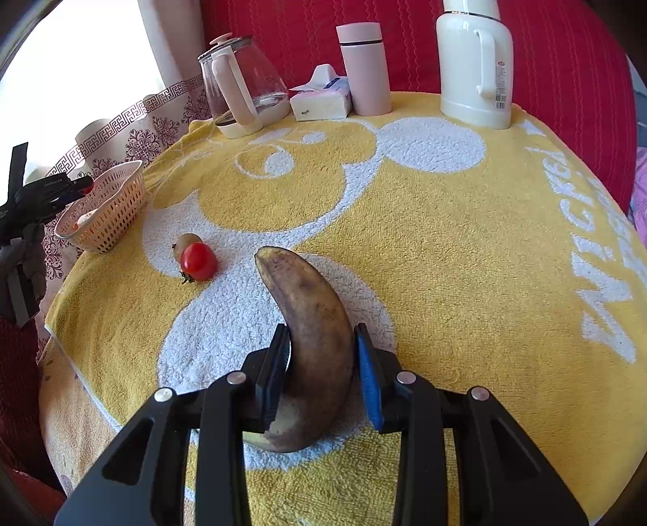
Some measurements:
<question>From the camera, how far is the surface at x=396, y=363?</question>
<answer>around 3.5 in</answer>
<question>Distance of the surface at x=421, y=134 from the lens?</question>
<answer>around 9.8 in</answer>
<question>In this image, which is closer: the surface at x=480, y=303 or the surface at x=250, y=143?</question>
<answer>the surface at x=480, y=303</answer>
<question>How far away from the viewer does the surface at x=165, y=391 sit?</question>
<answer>around 2.5 in</answer>
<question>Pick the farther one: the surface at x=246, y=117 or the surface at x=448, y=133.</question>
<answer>the surface at x=246, y=117</answer>
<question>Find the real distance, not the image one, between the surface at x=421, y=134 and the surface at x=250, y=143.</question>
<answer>around 9.7 in</answer>
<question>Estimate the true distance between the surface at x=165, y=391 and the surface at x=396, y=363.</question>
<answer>around 3.4 in</answer>
